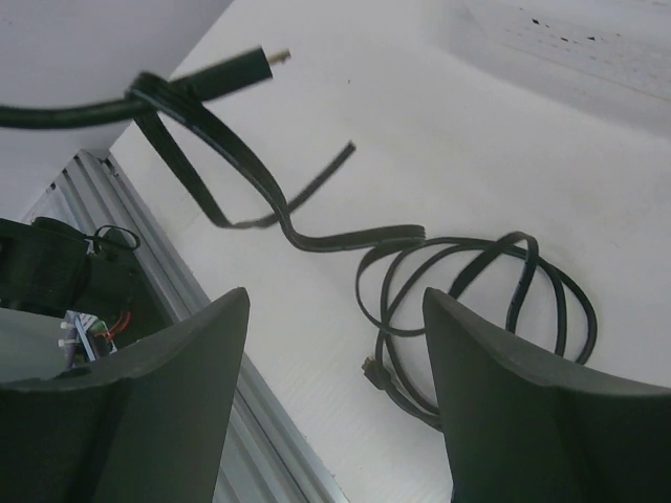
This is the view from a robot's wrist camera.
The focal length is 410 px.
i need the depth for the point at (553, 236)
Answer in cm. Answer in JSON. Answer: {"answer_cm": 30.2}
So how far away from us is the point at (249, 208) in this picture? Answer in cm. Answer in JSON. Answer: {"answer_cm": 44.5}
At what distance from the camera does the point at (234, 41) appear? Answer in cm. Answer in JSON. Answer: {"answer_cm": 56.4}
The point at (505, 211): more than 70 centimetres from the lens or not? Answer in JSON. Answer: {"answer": false}
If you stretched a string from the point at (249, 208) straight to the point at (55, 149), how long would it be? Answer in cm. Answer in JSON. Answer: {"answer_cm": 40.3}
